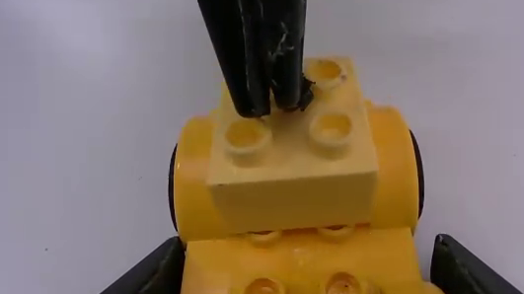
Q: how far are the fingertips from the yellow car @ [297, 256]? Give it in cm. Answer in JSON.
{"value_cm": 1.1}
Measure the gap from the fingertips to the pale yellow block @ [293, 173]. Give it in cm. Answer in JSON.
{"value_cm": 3.2}
